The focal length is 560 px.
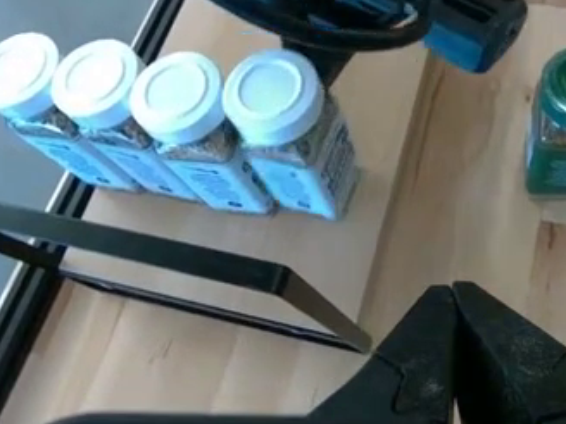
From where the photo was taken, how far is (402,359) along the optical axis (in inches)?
2.76

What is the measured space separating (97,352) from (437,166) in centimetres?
26.4

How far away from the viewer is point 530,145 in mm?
311

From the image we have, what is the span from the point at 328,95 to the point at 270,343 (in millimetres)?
172

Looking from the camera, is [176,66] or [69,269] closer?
[176,66]

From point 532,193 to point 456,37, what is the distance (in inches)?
7.02

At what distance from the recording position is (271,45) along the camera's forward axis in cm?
40.8

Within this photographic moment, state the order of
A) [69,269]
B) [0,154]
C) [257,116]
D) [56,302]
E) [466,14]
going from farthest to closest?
[0,154]
[56,302]
[69,269]
[257,116]
[466,14]

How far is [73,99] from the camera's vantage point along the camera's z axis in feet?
0.944

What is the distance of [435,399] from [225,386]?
32.7 cm

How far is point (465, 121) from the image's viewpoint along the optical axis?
0.390 m

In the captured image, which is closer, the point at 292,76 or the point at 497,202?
the point at 292,76

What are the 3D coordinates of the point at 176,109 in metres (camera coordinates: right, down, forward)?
(-0.046, -0.047, 0.267)

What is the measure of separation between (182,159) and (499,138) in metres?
0.219

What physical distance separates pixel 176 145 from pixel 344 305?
0.126 meters

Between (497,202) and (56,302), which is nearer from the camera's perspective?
(497,202)

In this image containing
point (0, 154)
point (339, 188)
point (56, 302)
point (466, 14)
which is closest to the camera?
point (466, 14)

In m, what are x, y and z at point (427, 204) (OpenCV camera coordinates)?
(0.099, -0.005, 0.374)

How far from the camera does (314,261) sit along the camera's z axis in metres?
0.335

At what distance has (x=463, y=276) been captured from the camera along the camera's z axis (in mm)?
348

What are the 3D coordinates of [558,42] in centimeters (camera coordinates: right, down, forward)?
(20.7, -13.0, 39.2)

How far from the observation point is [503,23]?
8.39 inches

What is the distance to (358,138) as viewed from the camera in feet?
1.175
